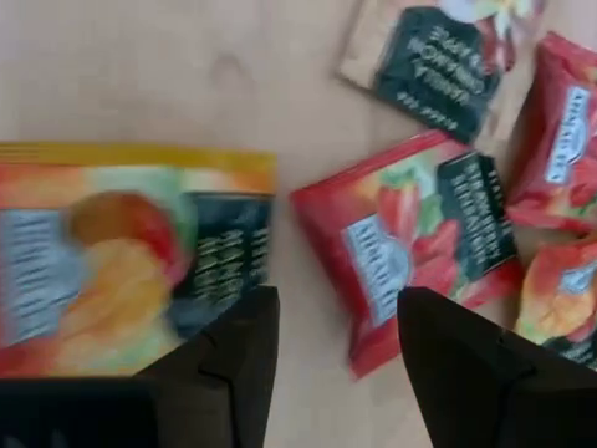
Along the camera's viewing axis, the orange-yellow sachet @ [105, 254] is 0.10 meters out.
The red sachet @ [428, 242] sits 0.13 meters from the camera.
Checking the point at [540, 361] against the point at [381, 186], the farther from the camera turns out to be the point at [381, 186].
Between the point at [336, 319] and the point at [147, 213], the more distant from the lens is the point at [336, 319].
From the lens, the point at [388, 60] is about 0.12 meters away.
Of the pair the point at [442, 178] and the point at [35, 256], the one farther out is the point at [442, 178].
